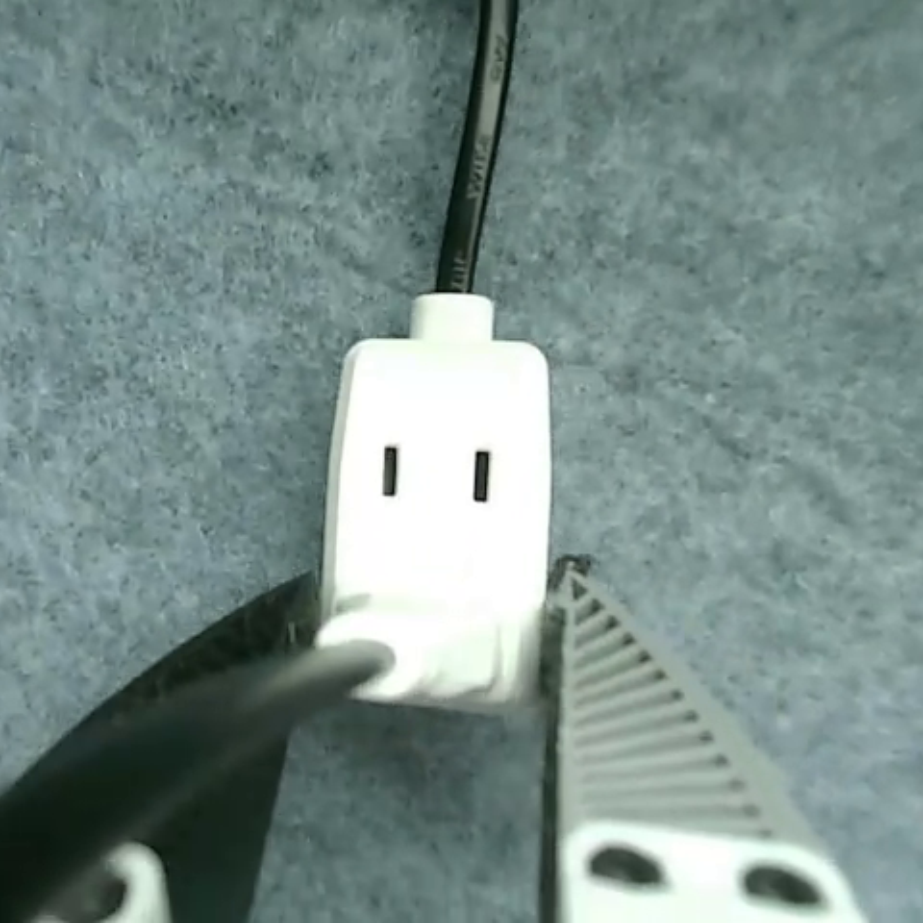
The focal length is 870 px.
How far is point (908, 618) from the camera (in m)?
0.119
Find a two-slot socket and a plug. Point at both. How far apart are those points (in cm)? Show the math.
Two-slot socket: pixel (391, 450), depth ≈ 11.4 cm
Plug: pixel (437, 504), depth ≈ 11.2 cm
Offset across the image ≈ 0.9 cm
Depth offset = 11.4 − 11.2 = 0.2 cm
Distance = √(offset across the image² + depth offset²) = √(0.9² + 0.2²) = 0.9 cm
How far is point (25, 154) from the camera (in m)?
0.148
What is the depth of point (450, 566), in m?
0.112
